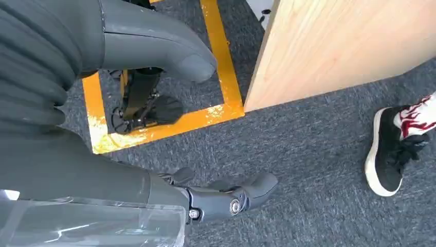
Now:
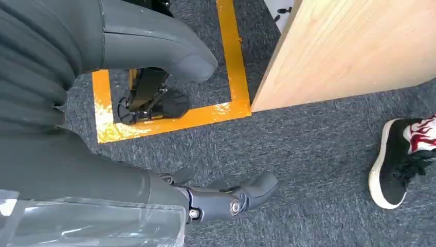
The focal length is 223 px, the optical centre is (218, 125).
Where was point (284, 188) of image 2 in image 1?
[283, 184]
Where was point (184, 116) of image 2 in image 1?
[178, 121]
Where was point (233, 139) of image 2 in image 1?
[229, 140]
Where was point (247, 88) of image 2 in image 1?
[238, 89]
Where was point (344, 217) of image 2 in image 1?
[344, 209]
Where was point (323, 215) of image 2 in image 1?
[324, 209]
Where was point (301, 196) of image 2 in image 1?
[300, 191]
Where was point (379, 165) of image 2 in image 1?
[373, 154]
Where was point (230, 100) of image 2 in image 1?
[222, 102]
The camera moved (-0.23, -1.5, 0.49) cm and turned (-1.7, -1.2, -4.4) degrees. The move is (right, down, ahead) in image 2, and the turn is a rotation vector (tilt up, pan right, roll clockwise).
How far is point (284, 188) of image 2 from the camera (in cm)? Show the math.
Same point in image 1: (283, 184)
Lens distortion: small
Without the rotation = (283, 184) rotated by (1.7, 1.2, 4.4) degrees = (283, 182)
Parallax in y = 182 − 188 = -6 px, too small to triangulate
Depth by eye ≈ 71.5 cm
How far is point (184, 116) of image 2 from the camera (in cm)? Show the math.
Same point in image 1: (178, 121)
Lens distortion: small
Without the rotation = (178, 121) rotated by (1.7, 1.2, 4.4) degrees = (183, 112)
Parallax in y = 112 − 116 = -4 px, too small to triangulate
Depth by eye ≈ 76.8 cm
